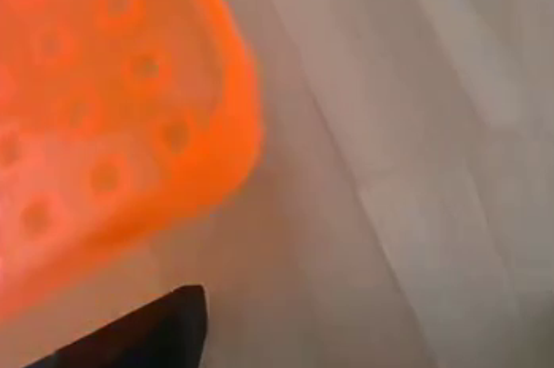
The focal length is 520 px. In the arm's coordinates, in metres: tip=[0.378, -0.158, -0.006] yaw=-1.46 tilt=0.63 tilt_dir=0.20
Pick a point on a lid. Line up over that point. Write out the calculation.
Lid: at (0, 145)
Going straight down, the gripper lands at: (396, 314)
Gap right in the image ≈ -0.097 m
Gap up in the image ≈ 0.042 m
Image right, in the arm's axes = (cos(yaw), sin(yaw)) = (cos(-1.46), sin(-1.46)) = (0.111, -0.994)
Image up, in the arm's axes = (-sin(yaw), cos(yaw)) = (0.994, 0.111)
Move = gap right × image right + gap up × image up = -0.097 × (0.111, -0.994) + 0.042 × (0.994, 0.111) = (0.031, 0.101) m
Target = tip + move = (0.378, -0.158) + (0.031, 0.101) = (0.409, -0.057) m
Distance to move = √(0.031² + 0.101²) = 0.106 m
Lined up before the move (within 0.02 m)? 0.106 ≥ 0.02, so no
